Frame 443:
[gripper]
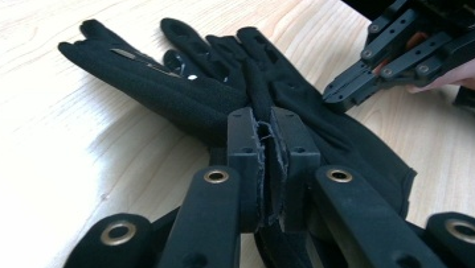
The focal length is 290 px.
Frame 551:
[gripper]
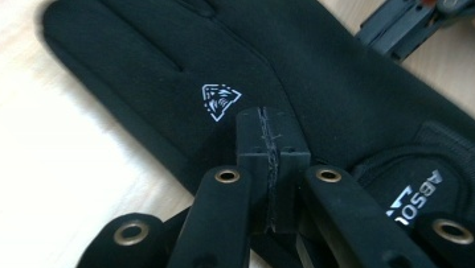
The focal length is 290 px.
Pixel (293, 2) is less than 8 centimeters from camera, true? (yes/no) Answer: No.
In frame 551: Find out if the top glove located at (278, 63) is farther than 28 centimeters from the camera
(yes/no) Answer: No.
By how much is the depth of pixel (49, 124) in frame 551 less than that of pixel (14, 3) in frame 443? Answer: 8.1 centimeters.
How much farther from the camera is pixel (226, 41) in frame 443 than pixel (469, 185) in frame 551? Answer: 14.5 centimeters.
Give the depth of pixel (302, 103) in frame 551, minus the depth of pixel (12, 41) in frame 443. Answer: -7.5 centimeters.
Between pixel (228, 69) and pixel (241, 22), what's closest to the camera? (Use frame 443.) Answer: Pixel (228, 69).
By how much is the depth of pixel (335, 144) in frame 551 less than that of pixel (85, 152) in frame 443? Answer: 5.9 centimeters.
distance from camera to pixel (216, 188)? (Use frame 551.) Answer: 7.0 centimeters.
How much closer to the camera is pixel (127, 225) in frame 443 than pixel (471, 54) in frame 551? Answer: 14.1 centimeters.
